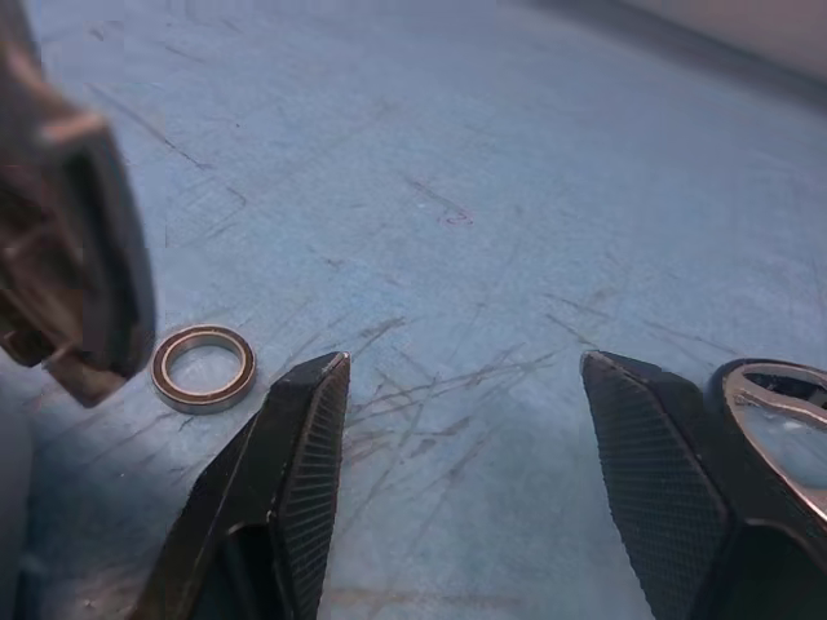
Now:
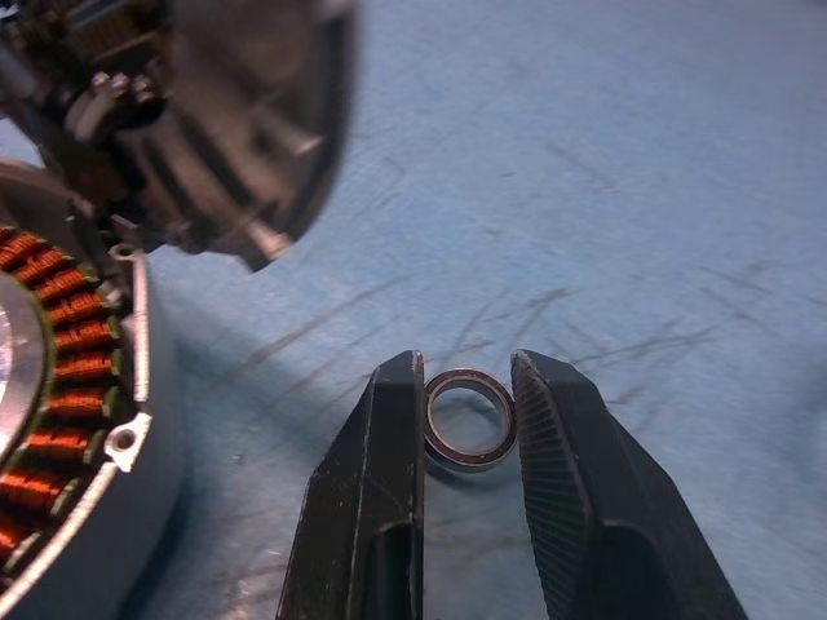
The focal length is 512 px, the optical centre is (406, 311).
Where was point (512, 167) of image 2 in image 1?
[364, 198]
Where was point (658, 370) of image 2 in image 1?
[491, 398]
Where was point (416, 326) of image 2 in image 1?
[231, 360]
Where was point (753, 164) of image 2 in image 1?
[606, 198]
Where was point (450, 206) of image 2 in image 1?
[290, 236]
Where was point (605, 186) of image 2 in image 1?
[458, 217]
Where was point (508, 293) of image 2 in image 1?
[340, 324]
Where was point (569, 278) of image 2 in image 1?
[408, 307]
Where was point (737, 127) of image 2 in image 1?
[593, 165]
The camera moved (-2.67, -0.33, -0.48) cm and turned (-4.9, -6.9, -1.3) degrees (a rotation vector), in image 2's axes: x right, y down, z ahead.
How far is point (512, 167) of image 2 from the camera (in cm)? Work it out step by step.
Same point in image 1: (364, 198)
Lens distortion: small
With the camera's turn undone = (364, 198) rotated by (4.9, 6.9, 1.3) degrees = (429, 151)
Shift in x = 429 - 512 = -83 px
Pixels from centre = 429 - 406 = 23 px
Depth = (focal length * move right - pixels from centre * move ahead) / shift = (512 * (-2.67) - 23 * (-0.48)) / (-83) = (-1367.04 - (-11.04)) / (-83) = -1356 / (-83) = 16.3 cm
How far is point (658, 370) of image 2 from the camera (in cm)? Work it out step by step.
Same point in image 1: (491, 398)
Lens distortion: small
With the camera's turn undone = (491, 398) rotated by (4.9, 6.9, 1.3) degrees = (553, 358)
Shift in x = 553 - 658 = -105 px
Pixels from centre = 553 - 406 = 147 px
Depth = (focal length * move right - pixels from centre * move ahead) / shift = (512 * (-2.67) - 147 * (-0.48)) / (-105) = (-1367.04 - (-70.56)) / (-105) = -1296.48 / (-105) = 12.3 cm
